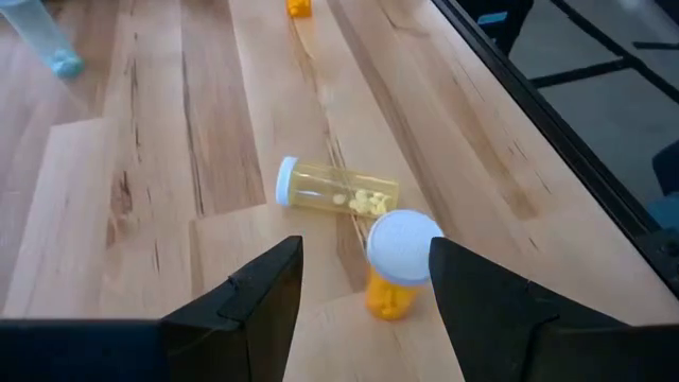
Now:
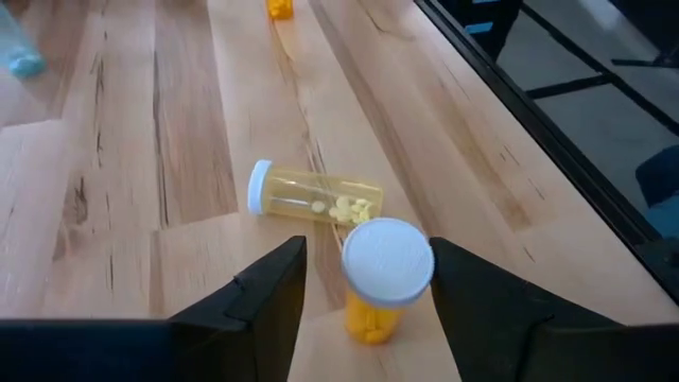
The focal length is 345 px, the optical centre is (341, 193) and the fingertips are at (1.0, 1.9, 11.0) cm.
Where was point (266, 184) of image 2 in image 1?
[293, 178]
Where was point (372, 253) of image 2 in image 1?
[393, 240]
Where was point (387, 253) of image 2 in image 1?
[405, 242]
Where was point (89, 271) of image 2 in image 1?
[137, 255]
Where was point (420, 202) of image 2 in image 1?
[433, 194]
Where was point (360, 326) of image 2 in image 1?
[378, 302]
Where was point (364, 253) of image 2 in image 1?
[385, 240]
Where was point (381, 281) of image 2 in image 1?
[400, 263]
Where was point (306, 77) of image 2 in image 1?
[324, 75]
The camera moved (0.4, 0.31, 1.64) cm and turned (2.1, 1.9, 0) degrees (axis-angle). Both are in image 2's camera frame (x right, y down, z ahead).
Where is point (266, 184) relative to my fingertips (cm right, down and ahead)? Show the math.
In image 1: (293, 178)
Lens distortion: small
With the camera's turn undone = (293, 178) rotated by (-2.1, -1.9, 0) degrees = (281, 191)
Disparity in x = 281 - 266 = 15 px
Pixels from centre = 281 - 341 = -60 px
Depth = (focal length × move right - pixels from centre × move ahead) / disparity = (345 × 0.4 - (-60) × 1.64) / 15 = (138 - (-98.4)) / 15 = 236.4 / 15 = 15.8 cm
Right of the camera = (x - centre x) × depth / focal length = (266 - 341) × 15.8 / 345 = -3.4 cm
Down from the camera = (y - centre y) × depth / focal length = (184 - 193) × 15.8 / 345 = -0.4 cm
From the fingertips = (right, down, depth) - fingertips = (-3.4, -0.4, 15.8) - (1.0, 1.9, 11.0) = (-4.4, -2.3, 4.8) cm
Between the fingers? no
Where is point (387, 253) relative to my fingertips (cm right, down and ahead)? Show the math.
In image 1: (405, 242)
Lens distortion: small
With the camera's turn undone = (405, 242) rotated by (-2.1, -1.9, 0) degrees = (394, 255)
Disparity in x = 394 - 387 = 7 px, too small to triangulate
Depth ≈ 9.8 cm
Right of the camera = (x - centre x) × depth / focal length = (387 - 341) × 9.8 / 345 = 1.3 cm
Down from the camera = (y - centre y) × depth / focal length = (253 - 193) × 9.8 / 345 = 1.7 cm
From the fingertips = (right, down, depth) - fingertips = (1.3, 1.7, 9.8) - (1.0, 1.9, 11.0) = (0.3, -0.2, -1.2) cm
Between the fingers? yes
